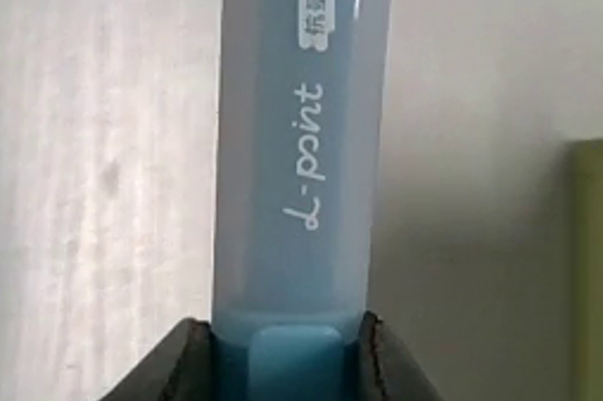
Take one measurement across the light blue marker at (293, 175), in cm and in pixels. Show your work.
True size ≈ 2.3 cm
Edge pixels: (218, 172), (372, 179)
Apparent size = √((372 − 218)² + (179 − 172)²) = 154 px
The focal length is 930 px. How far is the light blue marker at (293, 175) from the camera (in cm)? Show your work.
Depth = focal length × true size ÷ apparent size = 930 × 2.3 ÷ 154 = 13.9 cm
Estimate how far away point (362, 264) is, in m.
0.14
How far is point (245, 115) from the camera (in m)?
0.13
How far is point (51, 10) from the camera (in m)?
0.29
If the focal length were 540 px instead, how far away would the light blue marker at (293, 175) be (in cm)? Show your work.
Depth = focal length × true size ÷ apparent size = 540 × 2.3 ÷ 154 = 8.1 cm
